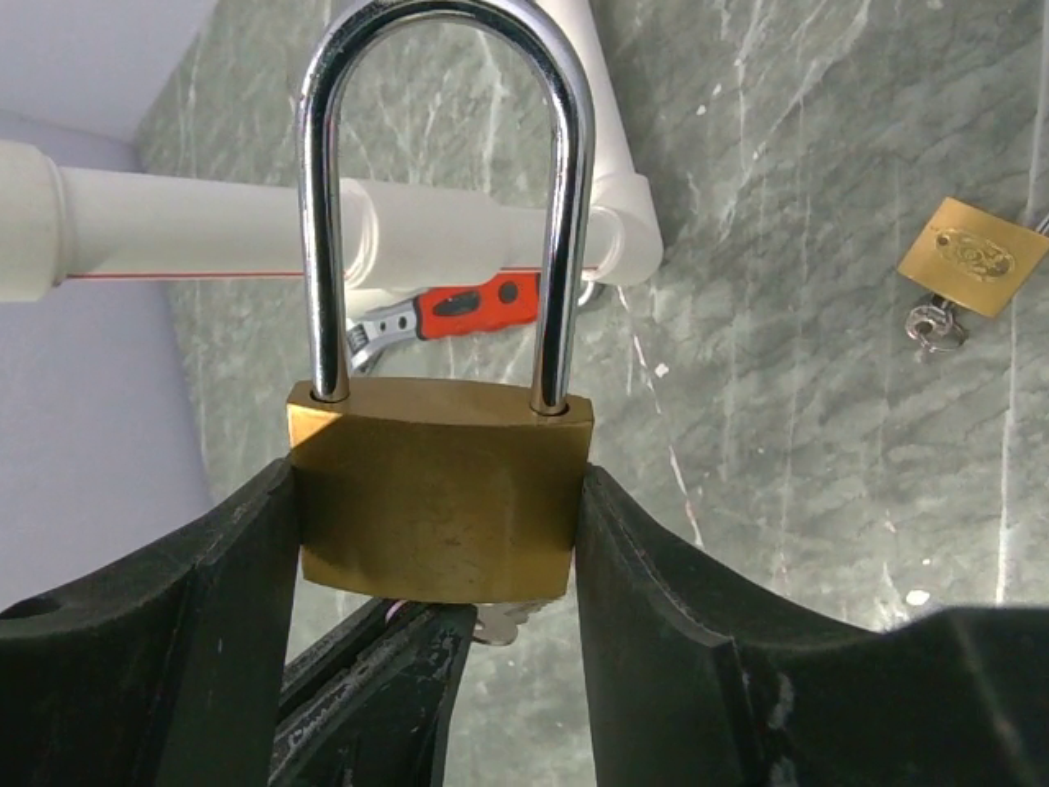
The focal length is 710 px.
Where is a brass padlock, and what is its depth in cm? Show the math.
Location: (438, 463)
Endpoints: (309, 300), (575, 302)
Span in pixels = √((575 − 309)² + (302 − 300)²) = 266 px
True span ≈ 4.6 cm
Depth = focal length × true span / span in pixels = 710 × 4.6 / 266 = 12.3 cm
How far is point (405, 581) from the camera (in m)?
0.146
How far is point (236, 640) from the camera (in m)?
0.098
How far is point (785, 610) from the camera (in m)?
0.076
